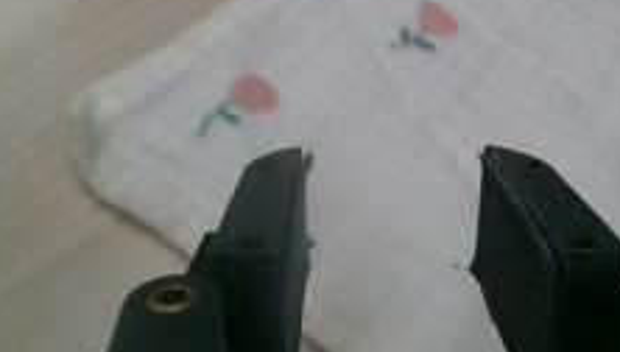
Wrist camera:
(1) Compare the depth of point (353,60) and point (448,224); which is closer to the camera?
A) point (353,60)
B) point (448,224)
Solution: B
(2) camera to point (261,325) distance pls
A) 141 mm
B) 264 mm
C) 75 mm
Solution: C
(3) Say the depth of point (370,104).
A) 194 mm
B) 366 mm
Solution: A
(4) Next, the distance between point (367,291) and point (157,255).
A) 263 mm
B) 121 mm
C) 56 mm
D) 26 mm
Solution: C
